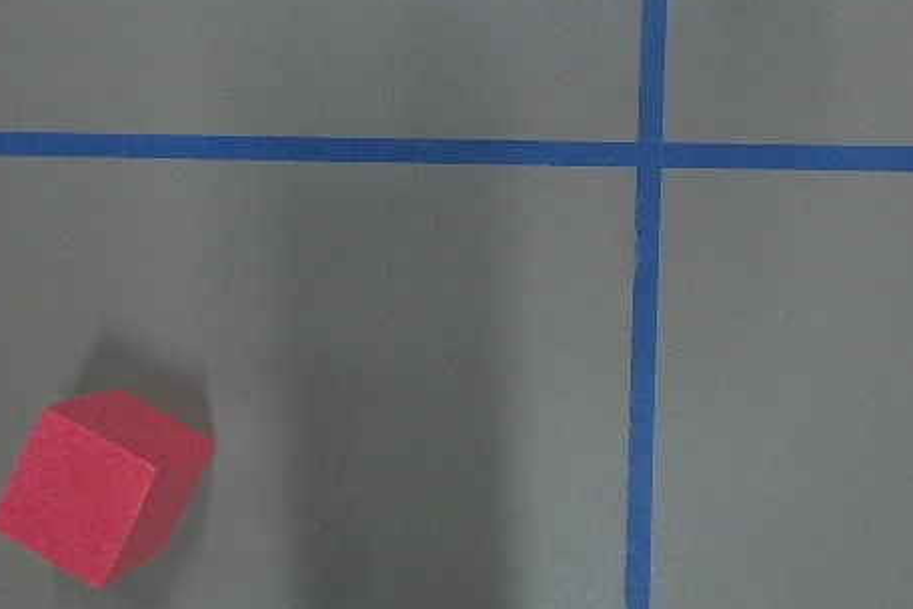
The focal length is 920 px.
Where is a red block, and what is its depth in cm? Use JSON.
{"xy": [107, 471], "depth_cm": 33.8}
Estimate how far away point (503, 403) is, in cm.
37.7
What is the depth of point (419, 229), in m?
0.380
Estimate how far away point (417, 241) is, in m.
0.380
